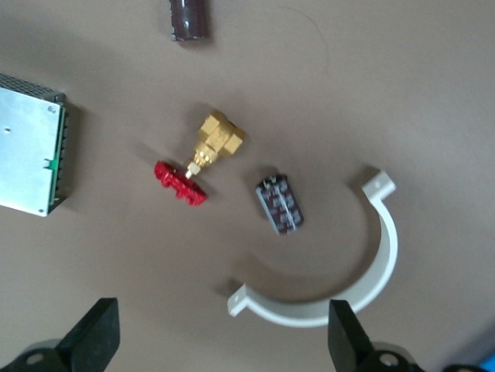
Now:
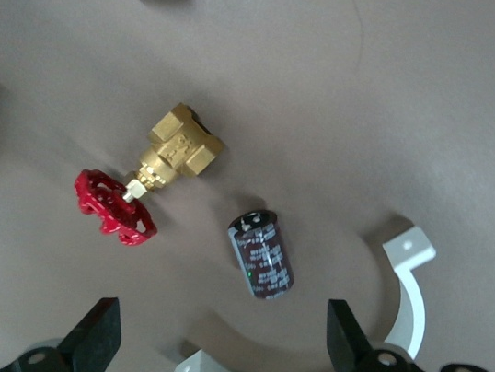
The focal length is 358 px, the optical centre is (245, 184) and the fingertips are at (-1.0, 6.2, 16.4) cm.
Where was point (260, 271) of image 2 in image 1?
[280, 214]
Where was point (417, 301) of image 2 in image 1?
[389, 223]
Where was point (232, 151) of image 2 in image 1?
[251, 136]
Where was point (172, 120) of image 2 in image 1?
[212, 120]
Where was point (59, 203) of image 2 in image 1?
[137, 187]
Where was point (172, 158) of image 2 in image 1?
[215, 145]
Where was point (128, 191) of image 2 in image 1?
[189, 170]
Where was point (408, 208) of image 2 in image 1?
[374, 160]
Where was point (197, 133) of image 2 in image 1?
[228, 127]
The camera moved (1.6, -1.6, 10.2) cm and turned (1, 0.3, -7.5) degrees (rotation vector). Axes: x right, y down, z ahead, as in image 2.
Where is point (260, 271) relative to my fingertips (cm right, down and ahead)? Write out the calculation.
Match in image 1: (280, 214)
Lens distortion: small
With the camera's turn undone = (280, 214) rotated by (-1, -0.3, 7.5) degrees = (274, 224)
Shift in y = 224 - 271 = -47 px
Pixels from centre = 224 - 184 = 40 px
Depth = (focal length * move down - pixels from centre * move ahead) / shift = (358 * (-1.6) - 40 * 10.2) / (-47) = (-572.8 - 408) / (-47) = -980.8 / (-47) = 20.9 cm
Right of the camera = (x - centre x) * depth / focal length = (260 - 245) * 20.9 / 358 = 0.9 cm
Down from the camera = (y - centre y) * depth / focal length = (271 - 184) * 20.9 / 358 = 5.1 cm
From the fingertips = (right, down, depth) - fingertips = (0.9, 5.1, 20.9) - (-1.0, 6.2, 16.4) = (1.9, -1.1, 4.5) cm
Between the fingers? no
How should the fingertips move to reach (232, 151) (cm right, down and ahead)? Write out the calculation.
Match in image 1: (251, 136)
Lens distortion: small
With the camera's turn undone = (251, 136) rotated by (-1, -0.3, 7.5) degrees = (255, 143)
Shift in x = 255 - 232 = 23 px
Pixels from centre = 255 - 245 = 10 px
Depth = (focal length * move right - pixels from centre * move ahead) / shift = (358 * 1.6 - 10 * 10.2) / 23 = (572.8 - 102) / 23 = 470.8 / 23 = 20.5 cm
Right of the camera = (x - centre x) * depth / focal length = (232 - 245) * 20.5 / 358 = -0.7 cm
Down from the camera = (y - centre y) * depth / focal length = (151 - 184) * 20.5 / 358 = -1.9 cm
From the fingertips = (right, down, depth) - fingertips = (-0.7, -1.9, 20.5) - (-1.0, 6.2, 16.4) = (0.3, -8.1, 4.1) cm
Between the fingers? no
